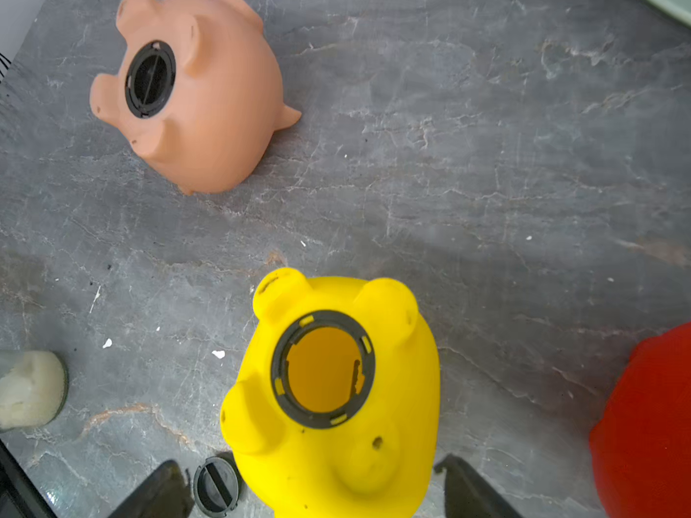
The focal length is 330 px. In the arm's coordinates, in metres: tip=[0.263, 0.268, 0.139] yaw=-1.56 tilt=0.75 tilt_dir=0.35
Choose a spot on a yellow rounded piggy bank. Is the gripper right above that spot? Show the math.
Yellow rounded piggy bank: at (329, 412)
Spot straight below the gripper: (336, 452)
Error right in the picture ≈ -0.005 m
Error up in the picture ≈ 0.013 m
Picture right, in the arm's axes = (cos(yaw), sin(yaw)) = (cos(-1.56), sin(-1.56)) = (0.011, -1.000)
Picture up, in the arm's axes = (-sin(yaw), cos(yaw)) = (1.000, 0.011)
Move = error right · picture right + error up · picture up = -0.005 · (0.011, -1.000) + 0.013 · (1.000, 0.011) = (0.013, 0.005) m
New position = tip + move = (0.263, 0.268) + (0.013, 0.005) = (0.276, 0.273) m
Length of the move = √(0.013² + 0.005²) = 0.014 m
Lined up (within 0.02 m)? 0.014 < 0.02, so yes
